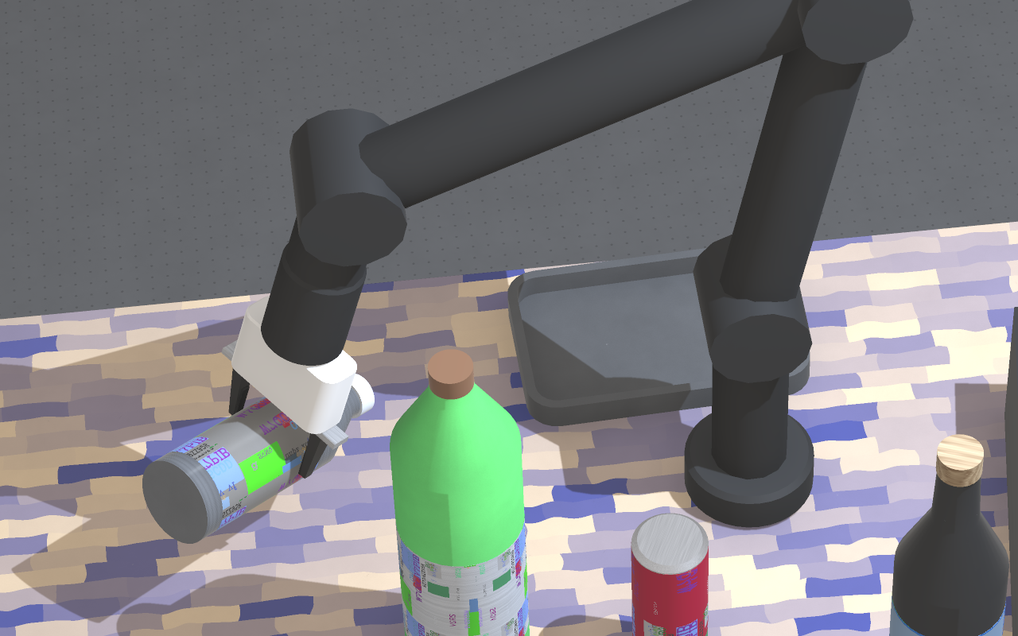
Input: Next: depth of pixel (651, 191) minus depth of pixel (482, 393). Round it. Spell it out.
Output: one hundred thirty-four centimetres
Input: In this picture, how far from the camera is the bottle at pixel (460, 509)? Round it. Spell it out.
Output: two hundred seventy-five centimetres
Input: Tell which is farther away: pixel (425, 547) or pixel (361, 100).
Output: pixel (361, 100)
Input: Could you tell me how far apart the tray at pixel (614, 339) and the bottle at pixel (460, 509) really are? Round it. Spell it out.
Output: forty-one centimetres
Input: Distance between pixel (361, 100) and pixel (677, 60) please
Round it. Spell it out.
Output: one hundred fifty-two centimetres
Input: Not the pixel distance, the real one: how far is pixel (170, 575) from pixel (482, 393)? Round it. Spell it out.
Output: thirty-seven centimetres
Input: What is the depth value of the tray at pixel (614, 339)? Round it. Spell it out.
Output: three hundred thirteen centimetres
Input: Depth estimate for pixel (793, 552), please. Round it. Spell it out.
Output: two hundred ninety-nine centimetres
